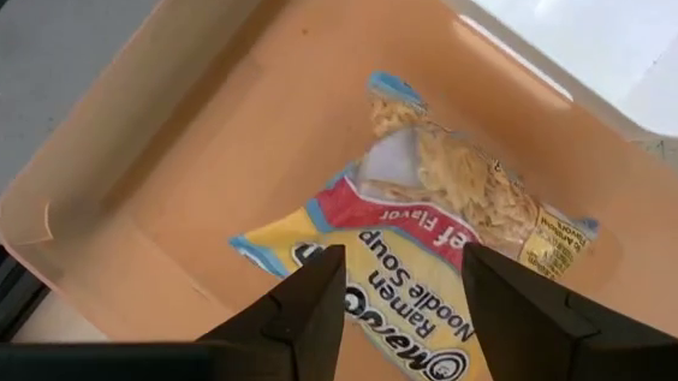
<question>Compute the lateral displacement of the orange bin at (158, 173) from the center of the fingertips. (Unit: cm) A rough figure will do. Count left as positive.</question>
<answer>+13</answer>
